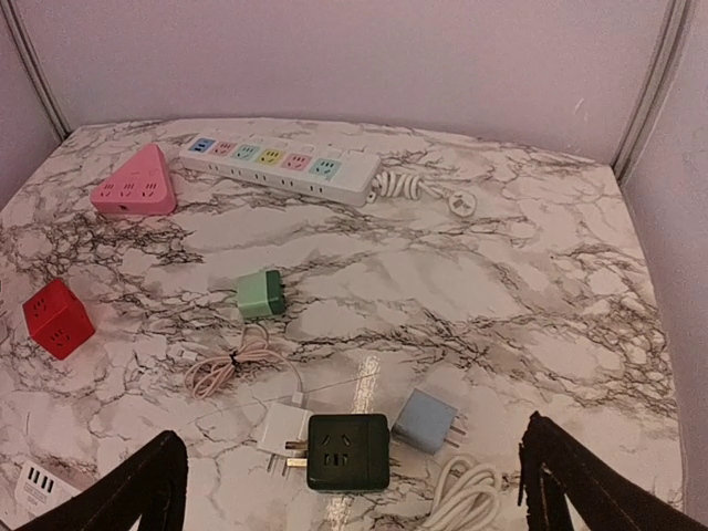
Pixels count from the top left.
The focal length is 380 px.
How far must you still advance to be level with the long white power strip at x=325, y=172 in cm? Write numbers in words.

forty-one centimetres

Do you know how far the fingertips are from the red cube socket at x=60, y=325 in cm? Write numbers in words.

thirty-nine centimetres

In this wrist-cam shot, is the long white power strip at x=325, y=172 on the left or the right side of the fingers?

left

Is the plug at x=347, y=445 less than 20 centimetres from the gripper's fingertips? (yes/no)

yes

